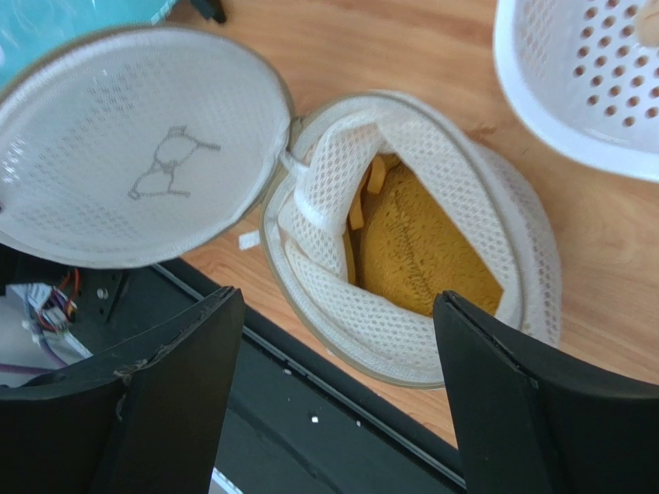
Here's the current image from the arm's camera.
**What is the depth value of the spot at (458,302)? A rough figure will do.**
Somewhere near 125 mm.

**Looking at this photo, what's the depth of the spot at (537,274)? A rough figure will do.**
About 201 mm from the camera.

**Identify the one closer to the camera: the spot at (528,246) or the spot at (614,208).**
That's the spot at (528,246).

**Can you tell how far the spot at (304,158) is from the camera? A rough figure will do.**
About 262 mm from the camera.

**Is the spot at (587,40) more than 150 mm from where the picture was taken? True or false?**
true

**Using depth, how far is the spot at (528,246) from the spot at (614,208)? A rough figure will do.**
Somewhere around 110 mm.

